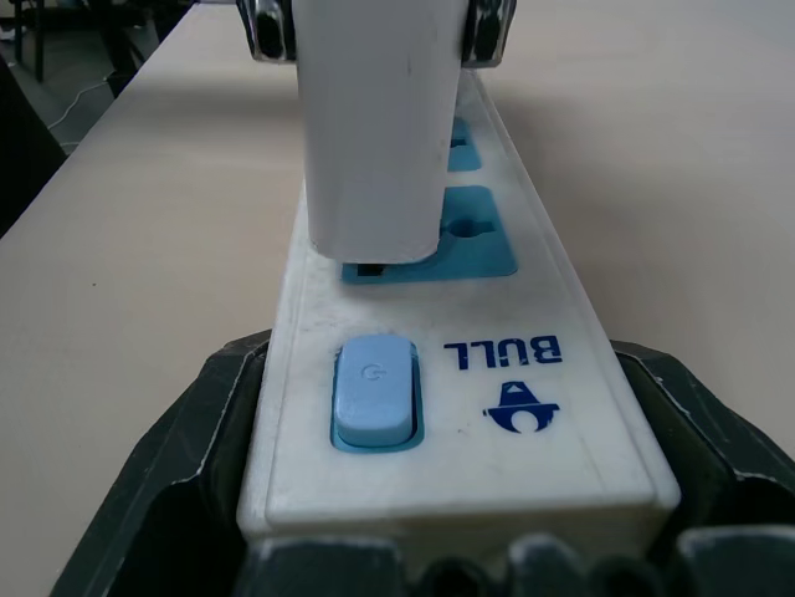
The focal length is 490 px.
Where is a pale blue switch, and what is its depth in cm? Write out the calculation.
Position in the image: (374, 403)
Edge pixels: (336, 391), (411, 391)
Size in pixels = 411 - 336 = 75 px
Real size ~ 1.0 cm
Depth = focal length * real size / size in pixels = 490 * 1.0 / 75 = 6.5 cm
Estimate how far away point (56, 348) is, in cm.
13.6
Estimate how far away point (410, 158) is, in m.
0.070
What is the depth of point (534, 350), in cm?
7.4
